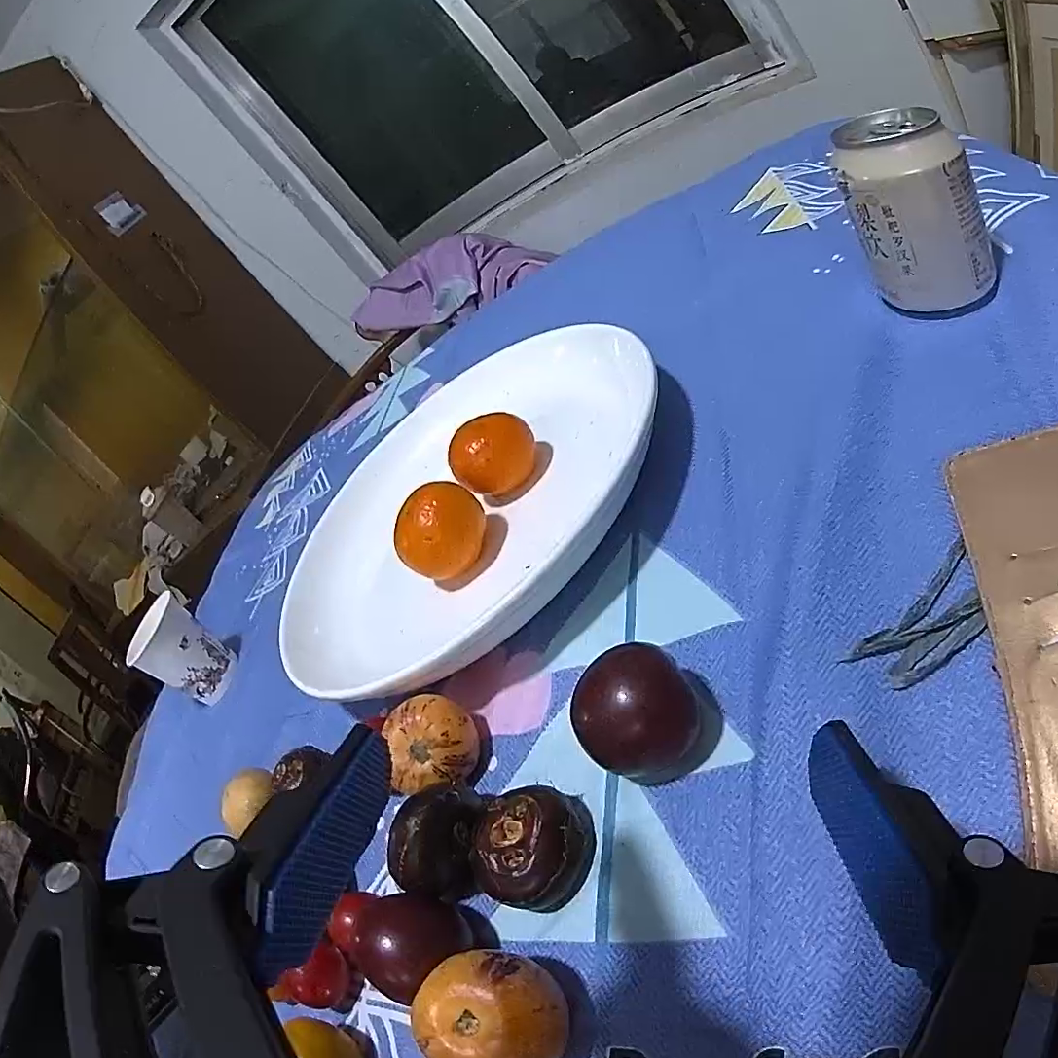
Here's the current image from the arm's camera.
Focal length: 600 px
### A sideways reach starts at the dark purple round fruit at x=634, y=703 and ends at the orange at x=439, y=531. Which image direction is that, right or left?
Left

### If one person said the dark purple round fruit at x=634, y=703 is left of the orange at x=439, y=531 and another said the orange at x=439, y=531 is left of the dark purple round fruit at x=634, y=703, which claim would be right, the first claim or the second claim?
The second claim

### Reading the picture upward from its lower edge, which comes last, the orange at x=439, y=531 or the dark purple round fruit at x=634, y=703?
The orange

